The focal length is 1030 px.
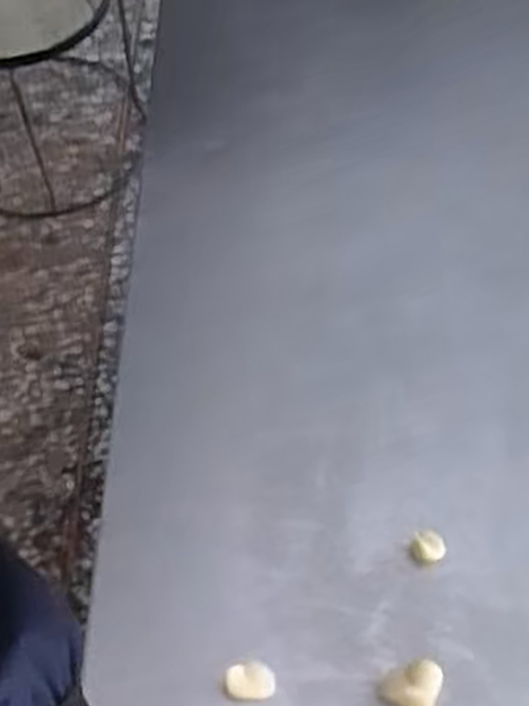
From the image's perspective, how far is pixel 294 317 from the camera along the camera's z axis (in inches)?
24.62

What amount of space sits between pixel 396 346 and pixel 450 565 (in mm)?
144

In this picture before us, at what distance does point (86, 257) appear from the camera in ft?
5.63

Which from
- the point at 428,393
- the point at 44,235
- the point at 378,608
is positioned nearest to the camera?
the point at 378,608

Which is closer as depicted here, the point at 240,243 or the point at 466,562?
the point at 466,562

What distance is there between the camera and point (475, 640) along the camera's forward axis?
52.1 cm

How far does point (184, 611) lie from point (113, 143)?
147.4 cm

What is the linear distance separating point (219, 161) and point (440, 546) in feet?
1.04

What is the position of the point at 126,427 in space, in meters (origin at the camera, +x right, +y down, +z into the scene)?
(-0.076, 0.042, 0.575)

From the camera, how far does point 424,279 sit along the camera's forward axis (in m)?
0.65

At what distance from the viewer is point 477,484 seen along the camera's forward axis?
0.57 m

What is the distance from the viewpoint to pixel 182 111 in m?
0.74

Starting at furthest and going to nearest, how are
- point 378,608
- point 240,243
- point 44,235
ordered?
point 44,235
point 240,243
point 378,608

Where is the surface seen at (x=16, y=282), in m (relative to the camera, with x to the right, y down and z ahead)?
(-0.394, -0.110, 1.687)

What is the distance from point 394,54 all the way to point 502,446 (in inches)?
12.20

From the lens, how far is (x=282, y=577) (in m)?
0.53

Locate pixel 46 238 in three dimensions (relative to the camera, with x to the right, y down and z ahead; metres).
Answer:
(-0.357, -0.185, 1.744)

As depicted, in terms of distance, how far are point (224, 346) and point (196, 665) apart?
190 mm

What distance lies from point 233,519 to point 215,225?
8.40 inches

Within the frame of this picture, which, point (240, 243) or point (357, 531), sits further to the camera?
point (240, 243)

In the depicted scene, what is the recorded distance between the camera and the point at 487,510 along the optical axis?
0.56 m

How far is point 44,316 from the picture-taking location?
164.1 cm

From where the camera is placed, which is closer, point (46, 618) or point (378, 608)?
point (46, 618)
